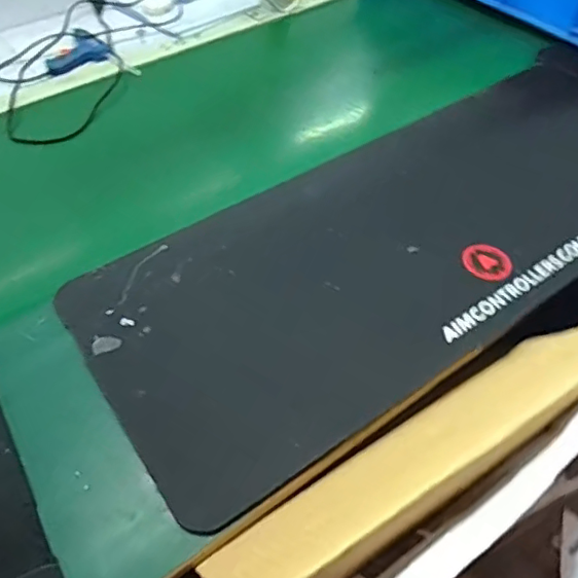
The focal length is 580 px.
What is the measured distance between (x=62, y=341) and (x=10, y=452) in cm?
11.3

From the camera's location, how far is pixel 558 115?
0.787 m

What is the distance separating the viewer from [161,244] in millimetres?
637

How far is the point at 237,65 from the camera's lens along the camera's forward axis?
1033 mm

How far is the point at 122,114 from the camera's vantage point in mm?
880

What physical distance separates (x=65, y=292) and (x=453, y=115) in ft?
1.776

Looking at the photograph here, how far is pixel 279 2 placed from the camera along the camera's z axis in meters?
1.060

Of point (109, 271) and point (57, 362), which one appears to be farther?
point (109, 271)

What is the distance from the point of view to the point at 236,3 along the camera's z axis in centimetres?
107.7

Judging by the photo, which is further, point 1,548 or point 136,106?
point 136,106

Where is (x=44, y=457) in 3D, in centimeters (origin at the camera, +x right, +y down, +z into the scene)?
(-20.1, 13.8, 47.8)

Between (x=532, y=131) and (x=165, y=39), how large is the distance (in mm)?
629

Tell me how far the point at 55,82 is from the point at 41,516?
0.662 m

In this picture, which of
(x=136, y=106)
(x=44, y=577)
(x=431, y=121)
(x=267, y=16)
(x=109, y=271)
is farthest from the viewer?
(x=267, y=16)

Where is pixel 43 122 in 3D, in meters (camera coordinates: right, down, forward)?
(-0.362, -0.245, 0.831)

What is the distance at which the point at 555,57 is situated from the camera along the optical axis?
93.1 cm

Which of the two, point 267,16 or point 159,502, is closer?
point 159,502

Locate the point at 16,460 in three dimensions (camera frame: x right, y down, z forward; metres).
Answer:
(-0.223, 0.140, 0.475)

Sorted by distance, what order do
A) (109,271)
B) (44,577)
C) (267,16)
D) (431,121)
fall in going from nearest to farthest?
(44,577), (109,271), (431,121), (267,16)

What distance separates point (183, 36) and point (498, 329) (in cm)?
75.4

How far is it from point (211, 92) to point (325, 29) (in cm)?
30.0

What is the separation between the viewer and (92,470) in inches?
18.48

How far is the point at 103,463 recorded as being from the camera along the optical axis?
474 millimetres
